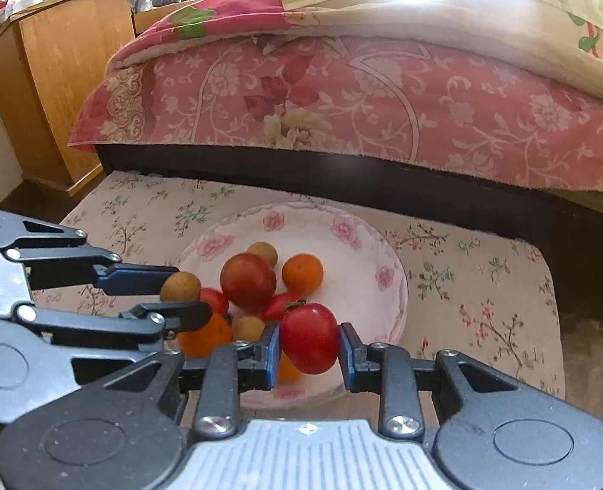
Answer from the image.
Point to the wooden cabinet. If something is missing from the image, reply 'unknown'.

59,76

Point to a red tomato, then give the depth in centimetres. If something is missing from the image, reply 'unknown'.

310,337, 12.9 centimetres

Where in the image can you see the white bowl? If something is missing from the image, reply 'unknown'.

374,257

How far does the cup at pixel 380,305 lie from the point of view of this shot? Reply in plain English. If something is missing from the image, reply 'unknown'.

unknown

